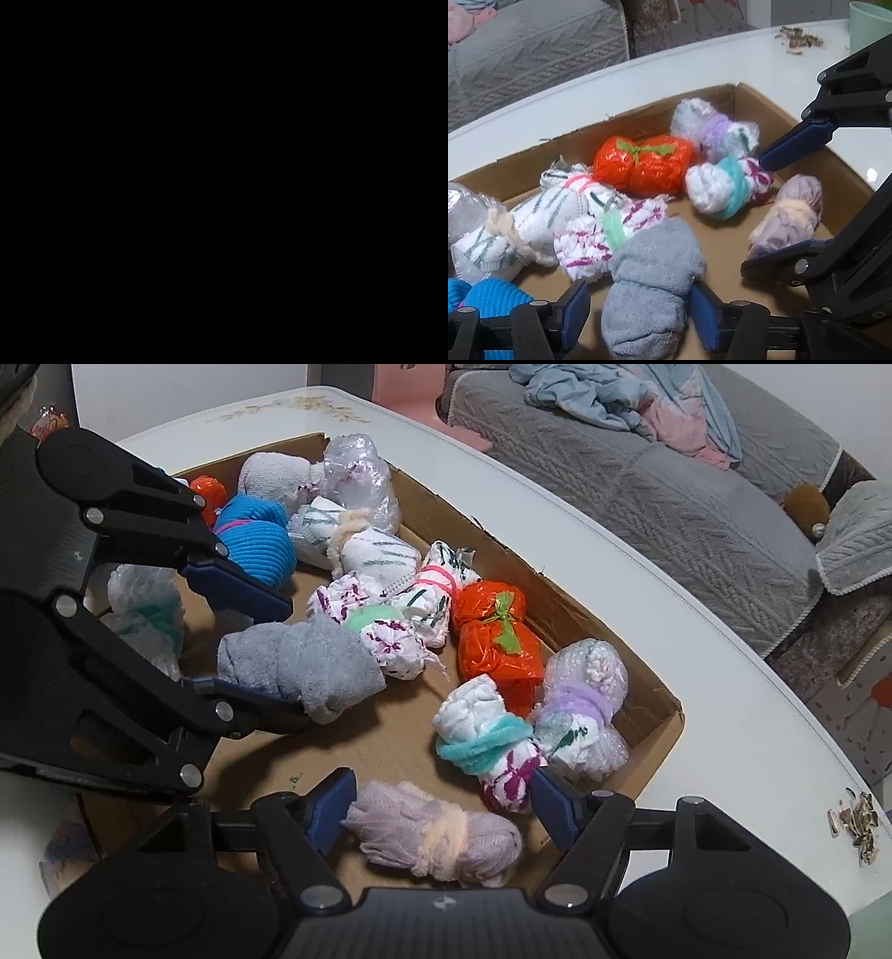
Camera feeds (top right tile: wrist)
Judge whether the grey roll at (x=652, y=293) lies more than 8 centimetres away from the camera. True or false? True.
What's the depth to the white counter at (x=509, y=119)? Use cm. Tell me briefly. From the viewpoint of this photo, the white counter at (x=509, y=119) is 33.9 centimetres away.
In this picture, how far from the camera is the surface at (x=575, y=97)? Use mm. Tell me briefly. In camera coordinates, the surface at (x=575, y=97) has a depth of 353 millimetres.
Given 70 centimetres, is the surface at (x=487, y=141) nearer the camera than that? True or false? True.
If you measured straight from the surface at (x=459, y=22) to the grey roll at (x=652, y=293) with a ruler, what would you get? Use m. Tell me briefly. The Euclidean distance from the surface at (x=459, y=22) to the grey roll at (x=652, y=293) measures 1.266 metres.
